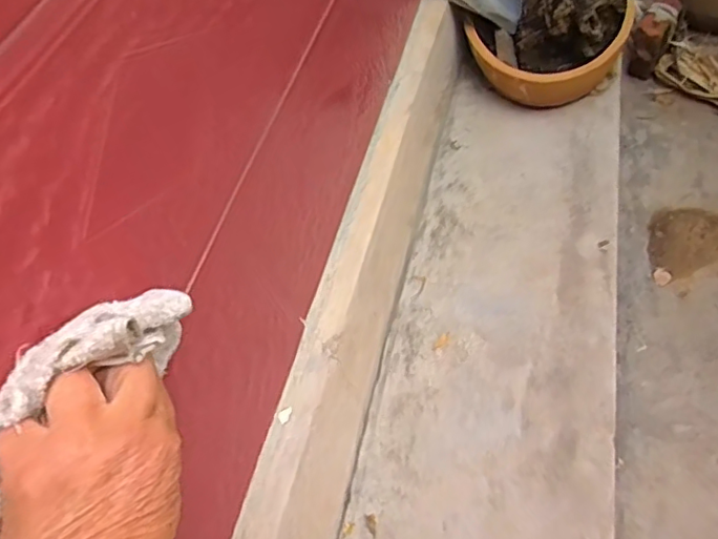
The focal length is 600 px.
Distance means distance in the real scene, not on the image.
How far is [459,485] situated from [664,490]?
0.942ft

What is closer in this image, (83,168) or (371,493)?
(83,168)

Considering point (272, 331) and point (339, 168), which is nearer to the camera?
point (272, 331)

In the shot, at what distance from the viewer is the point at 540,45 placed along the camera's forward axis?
0.969m

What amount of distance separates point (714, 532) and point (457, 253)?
0.490 metres

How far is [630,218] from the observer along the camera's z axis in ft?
3.143

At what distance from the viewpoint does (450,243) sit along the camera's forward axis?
87.9 cm

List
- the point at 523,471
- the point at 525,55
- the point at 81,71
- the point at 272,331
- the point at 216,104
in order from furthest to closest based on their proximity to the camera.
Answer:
the point at 525,55
the point at 523,471
the point at 272,331
the point at 216,104
the point at 81,71

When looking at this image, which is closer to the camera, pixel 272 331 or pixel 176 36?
pixel 176 36

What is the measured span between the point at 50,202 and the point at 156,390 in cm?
11.5

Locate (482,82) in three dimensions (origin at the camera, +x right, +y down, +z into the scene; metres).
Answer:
(0.224, -0.337, 1.050)

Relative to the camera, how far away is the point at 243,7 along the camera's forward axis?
1.683ft

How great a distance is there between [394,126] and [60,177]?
0.523m

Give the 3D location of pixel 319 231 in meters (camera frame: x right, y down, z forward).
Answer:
(-0.037, -0.041, 0.668)

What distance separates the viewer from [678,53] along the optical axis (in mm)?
1101

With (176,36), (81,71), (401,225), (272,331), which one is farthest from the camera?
(401,225)

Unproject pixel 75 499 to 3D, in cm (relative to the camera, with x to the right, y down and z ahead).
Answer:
(-12.6, 10.6, 31.7)

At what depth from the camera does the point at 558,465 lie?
653mm

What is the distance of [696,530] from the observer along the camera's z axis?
0.698m

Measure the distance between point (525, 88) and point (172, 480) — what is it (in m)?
0.799

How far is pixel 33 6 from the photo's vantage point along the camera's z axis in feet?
1.112

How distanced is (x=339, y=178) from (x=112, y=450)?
434 millimetres

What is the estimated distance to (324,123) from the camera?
67.3 centimetres
